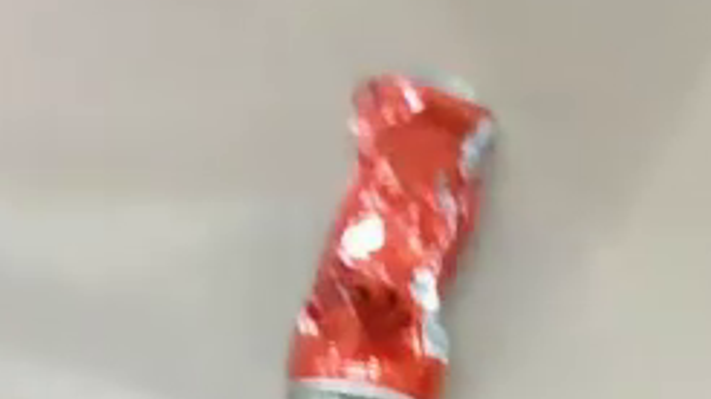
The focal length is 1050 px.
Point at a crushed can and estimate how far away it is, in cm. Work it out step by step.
Pixel: (397, 250)
Opposite edges: (330, 233), (459, 265)
Size in pixels = √((459 − 330)² + (265 − 233)²) = 133 px
Actual size ≈ 4.6 cm
Distance = focal length × actual size / size in pixels = 1050 × 4.6 / 133 = 36.3 cm
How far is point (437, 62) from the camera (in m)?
0.411
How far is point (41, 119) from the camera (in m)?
0.401
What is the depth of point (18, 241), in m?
0.389
